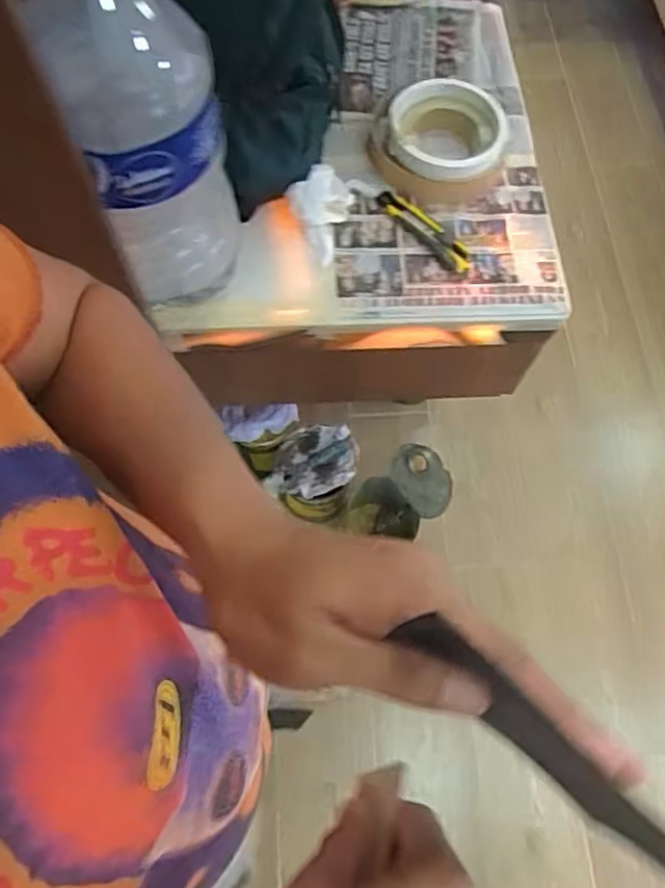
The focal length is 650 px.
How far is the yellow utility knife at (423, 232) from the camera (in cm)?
87.1
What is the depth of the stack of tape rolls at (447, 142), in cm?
90.9
